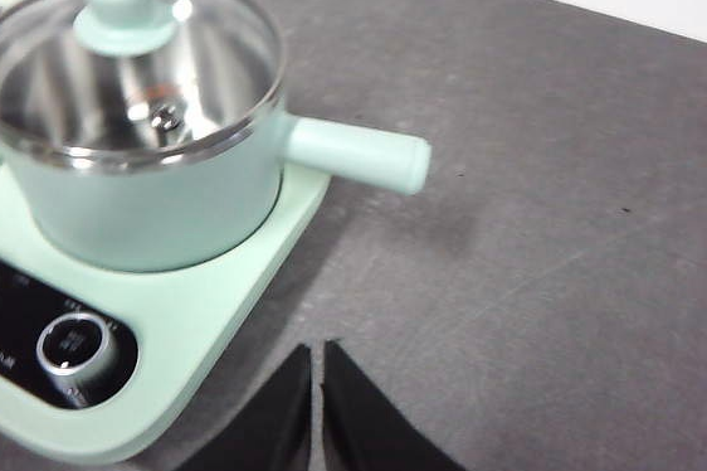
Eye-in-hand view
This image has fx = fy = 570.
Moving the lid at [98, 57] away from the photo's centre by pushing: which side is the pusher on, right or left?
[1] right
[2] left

1

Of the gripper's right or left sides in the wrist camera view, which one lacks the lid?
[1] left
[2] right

2

